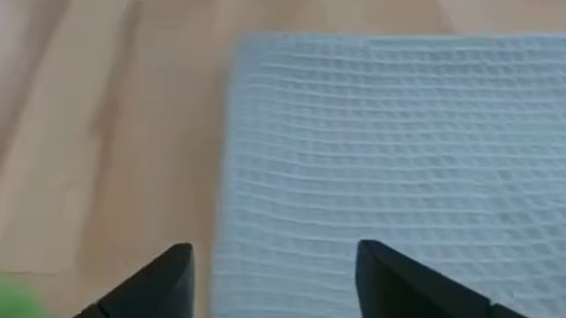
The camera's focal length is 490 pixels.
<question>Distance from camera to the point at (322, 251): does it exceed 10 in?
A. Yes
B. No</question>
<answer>B</answer>
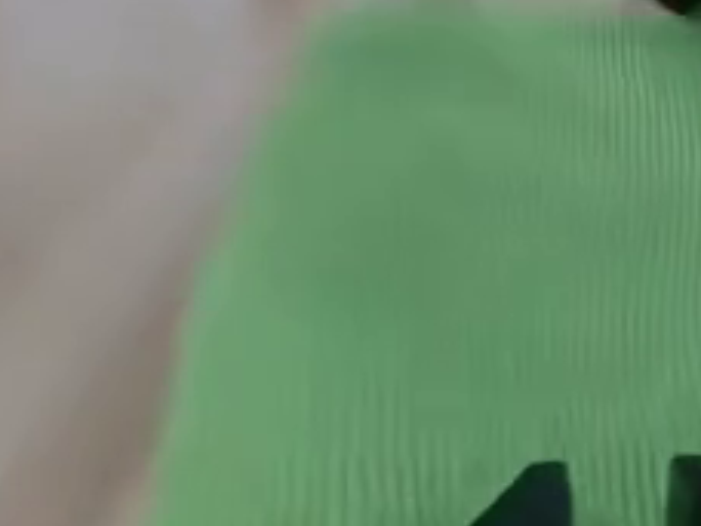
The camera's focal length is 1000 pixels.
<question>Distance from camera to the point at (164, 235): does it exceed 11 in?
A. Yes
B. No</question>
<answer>B</answer>
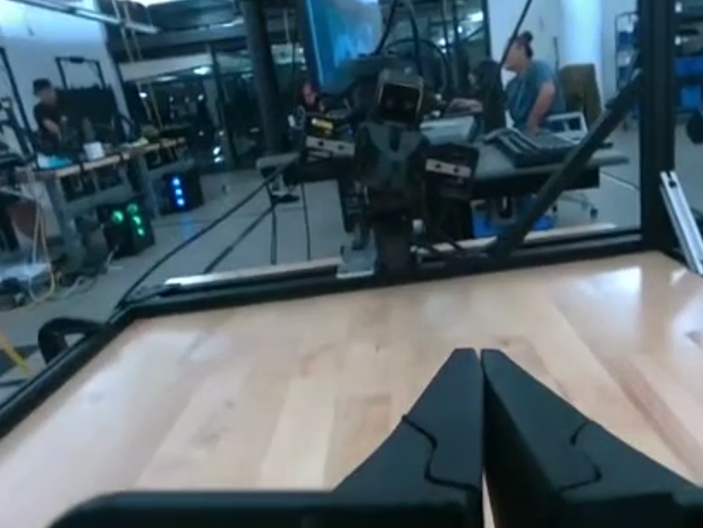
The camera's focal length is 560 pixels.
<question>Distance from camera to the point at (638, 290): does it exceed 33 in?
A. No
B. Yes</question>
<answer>A</answer>
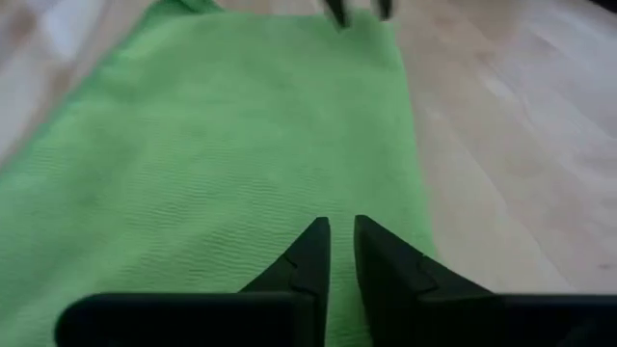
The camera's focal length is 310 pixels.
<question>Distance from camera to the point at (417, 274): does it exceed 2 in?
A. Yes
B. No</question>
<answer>A</answer>
